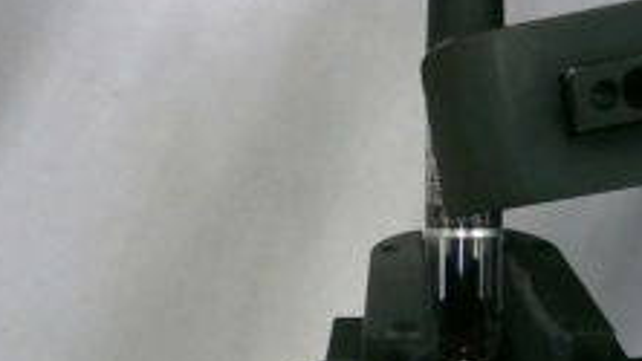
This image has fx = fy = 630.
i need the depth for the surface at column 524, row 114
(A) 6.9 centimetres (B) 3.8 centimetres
A
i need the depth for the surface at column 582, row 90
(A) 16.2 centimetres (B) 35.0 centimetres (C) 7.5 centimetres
C
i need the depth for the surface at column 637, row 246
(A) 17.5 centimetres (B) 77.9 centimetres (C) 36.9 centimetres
A
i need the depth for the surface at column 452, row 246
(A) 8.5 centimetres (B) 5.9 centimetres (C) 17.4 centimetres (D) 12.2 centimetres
A
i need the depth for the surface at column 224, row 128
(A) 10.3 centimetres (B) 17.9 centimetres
B
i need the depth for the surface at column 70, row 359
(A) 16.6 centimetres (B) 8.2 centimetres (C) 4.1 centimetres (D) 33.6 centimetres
A
